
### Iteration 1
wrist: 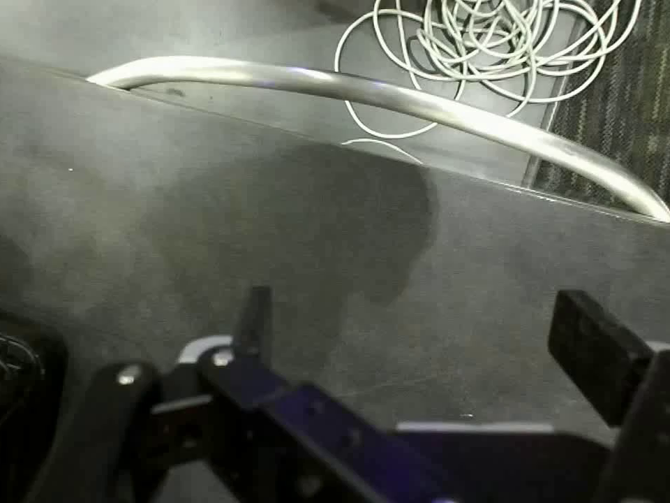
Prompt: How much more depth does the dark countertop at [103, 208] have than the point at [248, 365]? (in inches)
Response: Approximately 12.2 inches.

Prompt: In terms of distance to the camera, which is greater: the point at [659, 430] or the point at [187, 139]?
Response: The point at [187, 139].

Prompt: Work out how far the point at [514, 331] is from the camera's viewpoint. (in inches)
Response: Approximately 16.0 inches.


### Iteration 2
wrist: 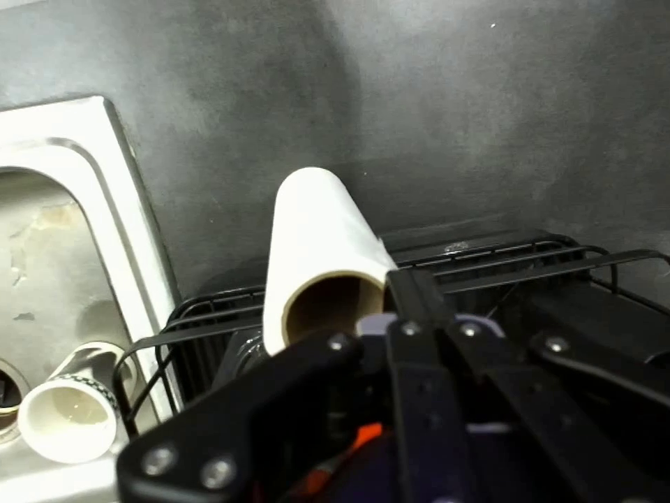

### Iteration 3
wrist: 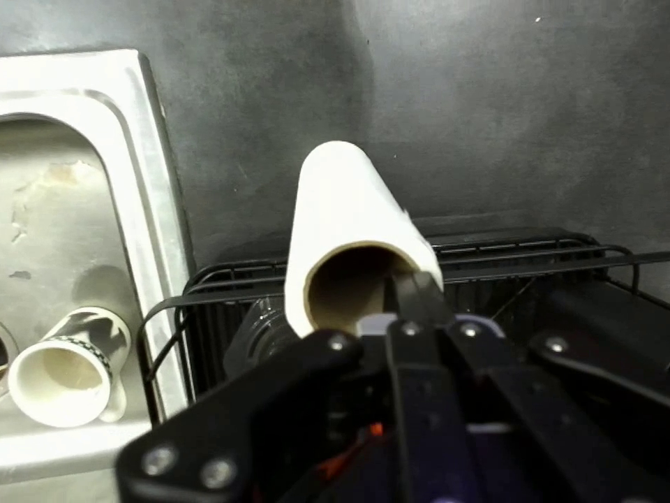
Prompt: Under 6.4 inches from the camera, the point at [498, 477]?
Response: Yes.

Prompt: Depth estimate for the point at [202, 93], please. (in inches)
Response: Approximately 13.4 inches.

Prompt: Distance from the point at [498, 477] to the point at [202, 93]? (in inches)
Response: Approximately 12.4 inches.

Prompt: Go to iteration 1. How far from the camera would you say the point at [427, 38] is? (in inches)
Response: Approximately 41.7 inches.

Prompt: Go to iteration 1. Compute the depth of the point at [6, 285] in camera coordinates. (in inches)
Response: Approximately 17.5 inches.


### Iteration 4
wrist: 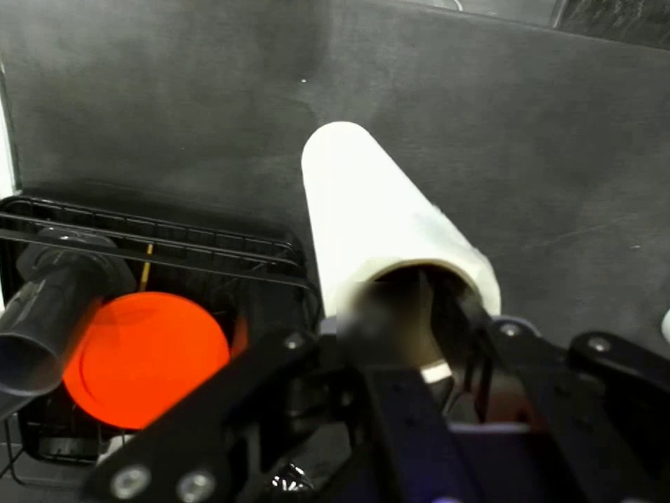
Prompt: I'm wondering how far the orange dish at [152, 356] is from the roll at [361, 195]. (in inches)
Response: Approximately 15.4 inches.

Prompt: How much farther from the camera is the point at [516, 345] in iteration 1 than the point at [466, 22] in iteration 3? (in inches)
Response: 2.7 inches.

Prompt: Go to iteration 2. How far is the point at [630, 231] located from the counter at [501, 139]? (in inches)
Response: Approximately 5.1 inches.

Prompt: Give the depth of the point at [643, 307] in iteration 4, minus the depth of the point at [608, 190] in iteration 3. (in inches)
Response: 7.8 inches.

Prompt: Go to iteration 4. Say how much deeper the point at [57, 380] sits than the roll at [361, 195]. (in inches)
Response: Approximately 7.5 inches.

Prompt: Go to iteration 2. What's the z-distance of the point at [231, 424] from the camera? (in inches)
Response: Approximately 3.6 inches.

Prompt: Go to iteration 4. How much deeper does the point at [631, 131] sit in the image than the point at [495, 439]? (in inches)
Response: Approximately 15.1 inches.

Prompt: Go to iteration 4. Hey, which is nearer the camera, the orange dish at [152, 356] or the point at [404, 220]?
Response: The point at [404, 220].

